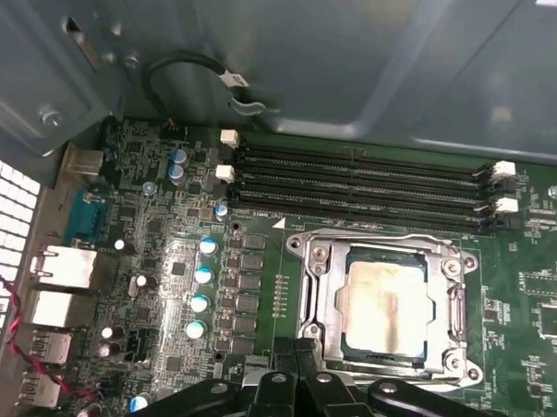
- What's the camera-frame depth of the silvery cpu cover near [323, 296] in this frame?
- 7 in
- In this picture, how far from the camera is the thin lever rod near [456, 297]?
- 7 in
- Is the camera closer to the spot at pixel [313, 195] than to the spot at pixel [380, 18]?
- No
